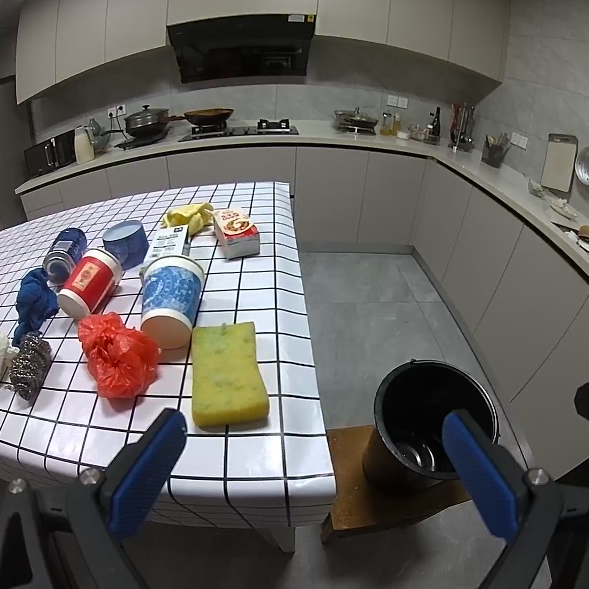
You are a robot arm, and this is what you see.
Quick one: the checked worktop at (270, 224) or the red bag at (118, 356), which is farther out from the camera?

checked worktop

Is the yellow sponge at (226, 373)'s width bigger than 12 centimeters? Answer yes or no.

no

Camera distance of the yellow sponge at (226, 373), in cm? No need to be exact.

24

